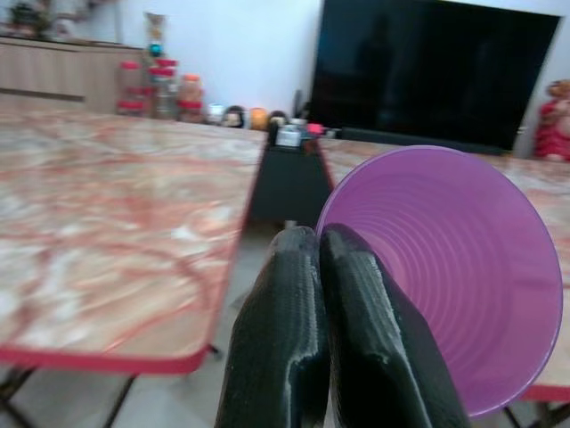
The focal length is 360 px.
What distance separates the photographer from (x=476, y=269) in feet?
0.419

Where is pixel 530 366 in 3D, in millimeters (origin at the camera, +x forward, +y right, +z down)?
(94, 65, 41)

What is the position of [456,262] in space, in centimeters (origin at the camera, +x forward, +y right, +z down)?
(13.5, 6.4, 1.9)

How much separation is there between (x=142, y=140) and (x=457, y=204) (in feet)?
2.744

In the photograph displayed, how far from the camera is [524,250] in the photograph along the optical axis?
0.115m

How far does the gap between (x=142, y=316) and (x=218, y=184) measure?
334 mm

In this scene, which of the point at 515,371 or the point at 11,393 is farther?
the point at 11,393

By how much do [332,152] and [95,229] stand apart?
607mm

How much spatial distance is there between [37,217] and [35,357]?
0.237m

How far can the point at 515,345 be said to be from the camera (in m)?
0.102

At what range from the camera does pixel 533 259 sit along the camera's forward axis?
4.38 inches

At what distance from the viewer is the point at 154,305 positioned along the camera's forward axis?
0.310m

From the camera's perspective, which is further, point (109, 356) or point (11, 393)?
point (11, 393)

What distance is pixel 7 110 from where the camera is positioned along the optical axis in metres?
0.953

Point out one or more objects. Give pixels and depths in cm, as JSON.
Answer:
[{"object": "purple cup", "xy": [444, 275], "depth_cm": 13.8}]

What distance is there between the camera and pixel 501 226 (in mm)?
122

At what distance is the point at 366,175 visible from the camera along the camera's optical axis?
0.123m

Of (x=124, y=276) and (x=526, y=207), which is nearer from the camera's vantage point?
(x=526, y=207)
